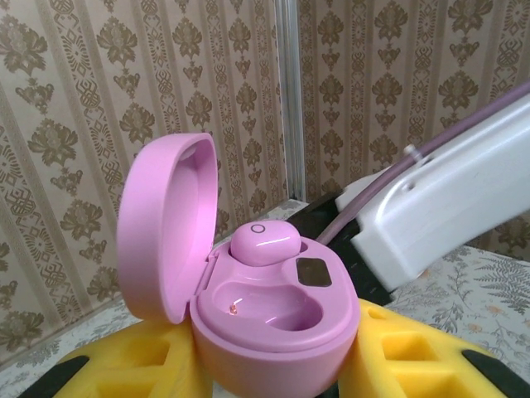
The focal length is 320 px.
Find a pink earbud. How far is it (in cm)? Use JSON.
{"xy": [262, 244], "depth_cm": 8.8}
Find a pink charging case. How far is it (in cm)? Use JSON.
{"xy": [296, 306], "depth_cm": 7.6}
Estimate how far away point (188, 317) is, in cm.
7.9
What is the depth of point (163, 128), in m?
0.63
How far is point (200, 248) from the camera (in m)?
0.10
